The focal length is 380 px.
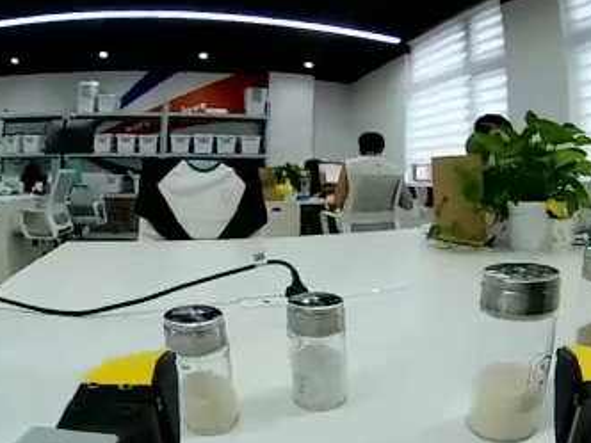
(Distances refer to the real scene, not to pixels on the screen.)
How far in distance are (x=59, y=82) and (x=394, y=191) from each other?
4.877 m

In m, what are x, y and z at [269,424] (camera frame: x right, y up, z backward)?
(-0.026, -0.153, -0.255)

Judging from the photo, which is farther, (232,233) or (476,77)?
(476,77)

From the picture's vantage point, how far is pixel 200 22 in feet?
13.477

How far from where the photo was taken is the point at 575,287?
491 millimetres

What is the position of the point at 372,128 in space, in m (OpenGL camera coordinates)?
(1.062, 1.290, -5.026)

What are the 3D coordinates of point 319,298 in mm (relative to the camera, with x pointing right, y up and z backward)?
(17, -59, -288)

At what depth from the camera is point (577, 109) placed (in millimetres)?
1970

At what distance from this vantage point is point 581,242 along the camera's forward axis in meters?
0.795

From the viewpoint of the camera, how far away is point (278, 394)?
0.981 ft

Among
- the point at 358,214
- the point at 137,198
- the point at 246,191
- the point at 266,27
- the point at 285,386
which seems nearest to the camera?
the point at 285,386

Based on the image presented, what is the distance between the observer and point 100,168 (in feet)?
15.070

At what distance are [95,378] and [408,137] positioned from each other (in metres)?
4.451

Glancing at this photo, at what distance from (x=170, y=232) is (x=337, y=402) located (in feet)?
3.442

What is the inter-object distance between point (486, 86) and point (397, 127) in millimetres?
1588

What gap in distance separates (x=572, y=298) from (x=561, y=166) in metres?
0.433

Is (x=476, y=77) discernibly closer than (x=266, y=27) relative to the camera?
Yes

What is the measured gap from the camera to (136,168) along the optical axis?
469.7 centimetres

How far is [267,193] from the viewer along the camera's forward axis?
2955 mm

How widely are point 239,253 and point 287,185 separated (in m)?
2.165

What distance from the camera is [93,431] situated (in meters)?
0.065

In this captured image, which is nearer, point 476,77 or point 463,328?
point 463,328

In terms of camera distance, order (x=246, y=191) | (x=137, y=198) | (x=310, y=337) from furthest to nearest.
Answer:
(x=246, y=191)
(x=137, y=198)
(x=310, y=337)
